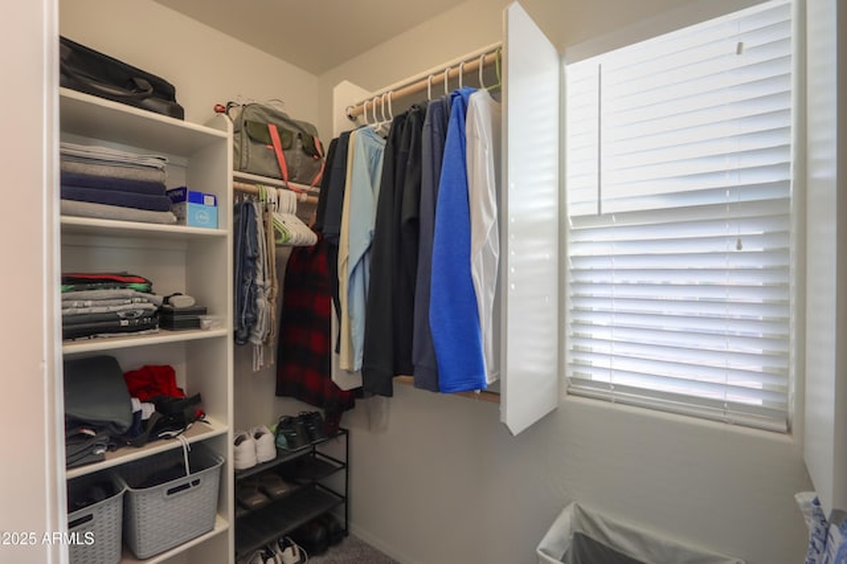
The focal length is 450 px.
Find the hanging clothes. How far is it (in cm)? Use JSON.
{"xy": [455, 265], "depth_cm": 102.7}
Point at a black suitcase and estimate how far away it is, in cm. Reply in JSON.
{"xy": [115, 80], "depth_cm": 127.7}
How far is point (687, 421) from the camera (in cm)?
111.3
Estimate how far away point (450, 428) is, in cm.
151.1
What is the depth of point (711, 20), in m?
1.09
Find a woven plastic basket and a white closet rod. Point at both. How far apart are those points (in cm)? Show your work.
Woven plastic basket: at (170, 499), depth ≈ 125.0 cm
White closet rod: at (429, 80), depth ≈ 128.2 cm
Difference across the image ≈ 137.2 cm
Depth difference = 128.2 − 125.0 = 3.2 cm
Distance = √(difference across the image² + depth difference²) = √(137.2² + 3.2²) = 137.2 cm
